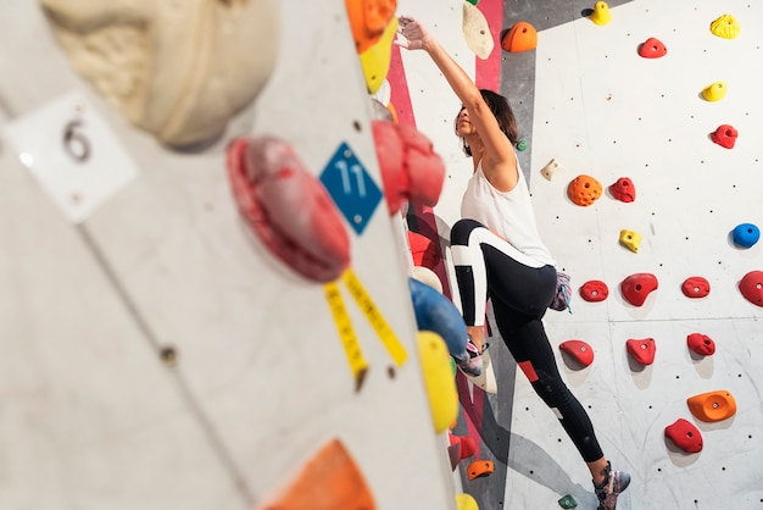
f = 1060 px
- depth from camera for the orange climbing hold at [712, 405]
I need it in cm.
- 363.7 cm
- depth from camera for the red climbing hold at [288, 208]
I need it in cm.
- 163.8 cm
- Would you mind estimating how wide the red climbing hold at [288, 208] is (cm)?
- 13.0 cm
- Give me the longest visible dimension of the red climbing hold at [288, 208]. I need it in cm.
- 26.8 cm
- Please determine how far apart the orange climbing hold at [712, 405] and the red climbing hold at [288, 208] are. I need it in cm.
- 244.7 cm
